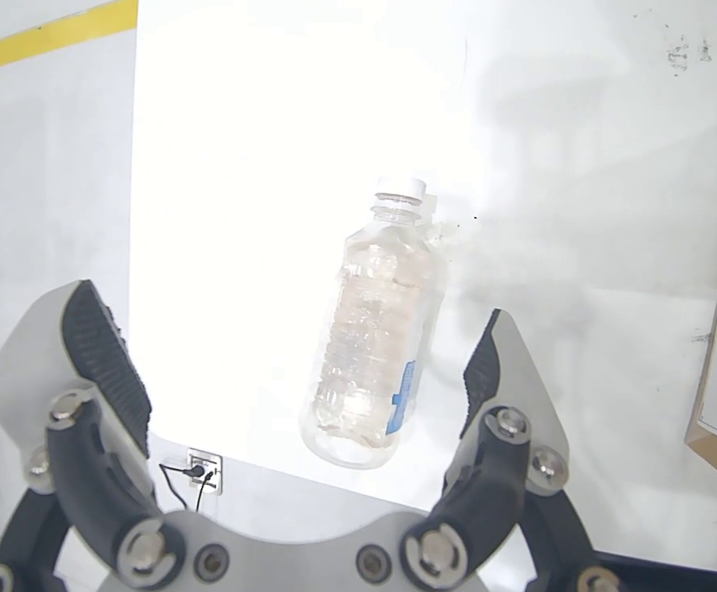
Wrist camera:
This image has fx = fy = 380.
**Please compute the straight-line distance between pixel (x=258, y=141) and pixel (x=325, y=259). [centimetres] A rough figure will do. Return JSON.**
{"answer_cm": 11}

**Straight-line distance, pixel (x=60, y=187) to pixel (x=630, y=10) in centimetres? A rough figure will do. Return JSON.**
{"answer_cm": 140}

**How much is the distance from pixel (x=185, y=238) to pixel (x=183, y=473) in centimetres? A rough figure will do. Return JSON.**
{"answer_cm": 99}

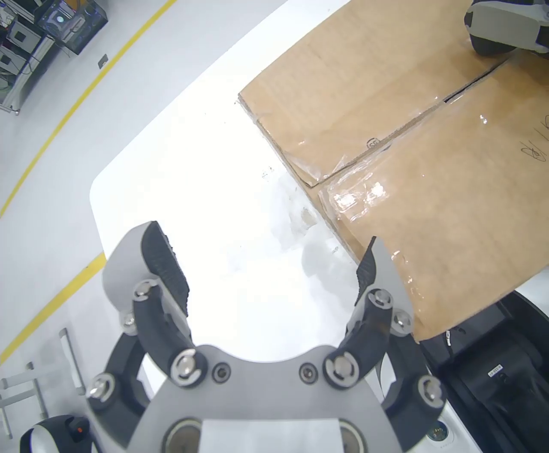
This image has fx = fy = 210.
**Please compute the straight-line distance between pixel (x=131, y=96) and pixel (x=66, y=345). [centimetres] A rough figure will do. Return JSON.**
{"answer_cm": 183}

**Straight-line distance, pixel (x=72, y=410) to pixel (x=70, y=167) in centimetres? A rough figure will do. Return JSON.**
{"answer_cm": 183}

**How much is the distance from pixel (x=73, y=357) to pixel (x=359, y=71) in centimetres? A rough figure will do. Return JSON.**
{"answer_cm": 211}

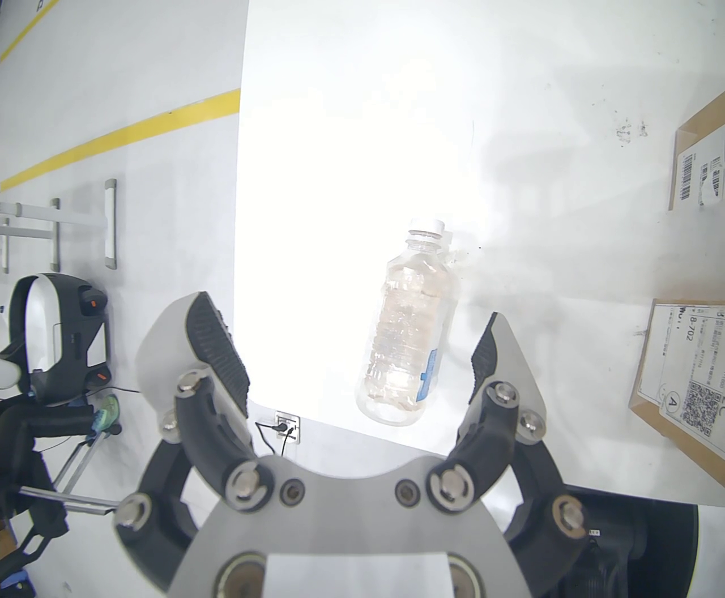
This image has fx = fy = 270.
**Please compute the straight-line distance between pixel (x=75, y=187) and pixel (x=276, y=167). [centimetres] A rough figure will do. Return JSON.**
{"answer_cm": 208}

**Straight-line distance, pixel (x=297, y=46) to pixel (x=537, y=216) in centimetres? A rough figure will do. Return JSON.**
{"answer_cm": 33}

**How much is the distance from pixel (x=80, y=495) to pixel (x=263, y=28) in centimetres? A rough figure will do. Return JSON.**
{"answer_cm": 296}

